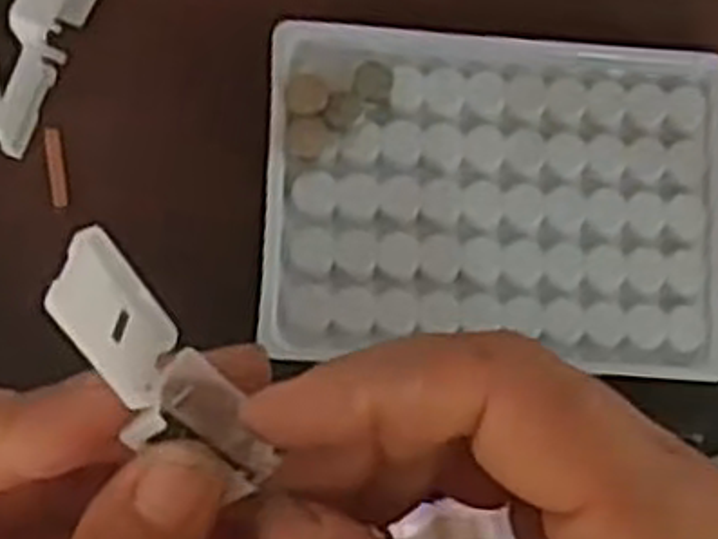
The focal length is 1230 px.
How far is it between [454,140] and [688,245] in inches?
2.83

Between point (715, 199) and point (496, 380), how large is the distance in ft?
0.576

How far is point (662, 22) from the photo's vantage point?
0.371 metres

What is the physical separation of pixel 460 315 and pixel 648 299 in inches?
2.09

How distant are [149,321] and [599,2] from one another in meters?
0.210

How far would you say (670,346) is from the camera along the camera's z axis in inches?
13.33

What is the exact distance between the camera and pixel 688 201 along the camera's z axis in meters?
0.349

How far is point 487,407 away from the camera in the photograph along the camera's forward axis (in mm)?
196

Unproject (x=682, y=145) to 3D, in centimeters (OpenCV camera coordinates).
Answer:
(9.2, -3.5, 35.2)

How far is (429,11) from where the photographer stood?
37.3 centimetres

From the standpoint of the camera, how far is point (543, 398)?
7.70 inches

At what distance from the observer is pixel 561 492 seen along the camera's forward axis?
0.639 feet

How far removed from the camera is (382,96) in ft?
1.127

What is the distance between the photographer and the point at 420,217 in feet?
1.122

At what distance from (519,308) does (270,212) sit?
0.239 ft

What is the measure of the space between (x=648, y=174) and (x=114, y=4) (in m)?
0.158

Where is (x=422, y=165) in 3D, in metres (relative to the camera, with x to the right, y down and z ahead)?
(0.018, -0.028, 0.344)

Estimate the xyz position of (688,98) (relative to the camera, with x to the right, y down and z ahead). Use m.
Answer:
(0.094, -0.048, 0.355)
